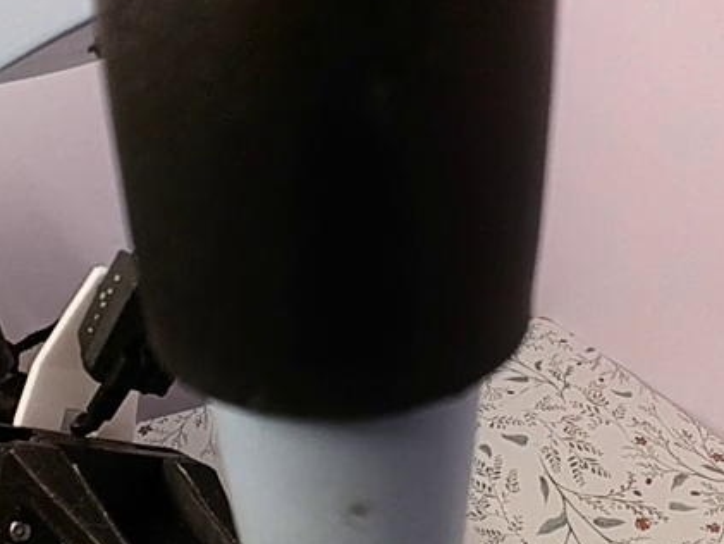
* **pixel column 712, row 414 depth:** 57.8 centimeters
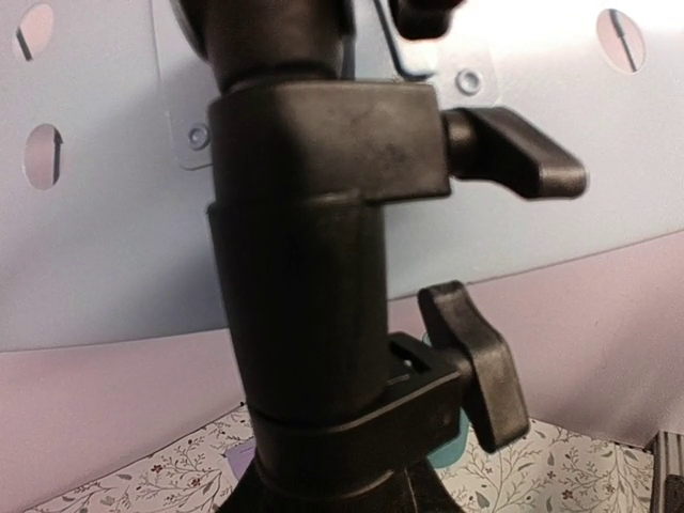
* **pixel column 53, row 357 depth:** 38.0 centimeters
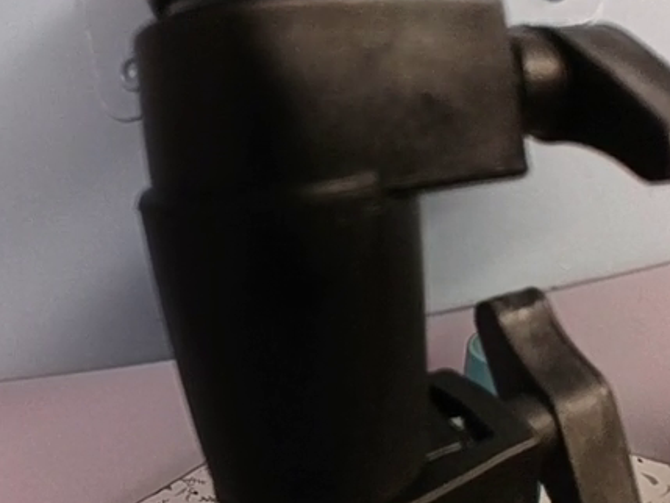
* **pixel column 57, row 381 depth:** 51.0 centimeters
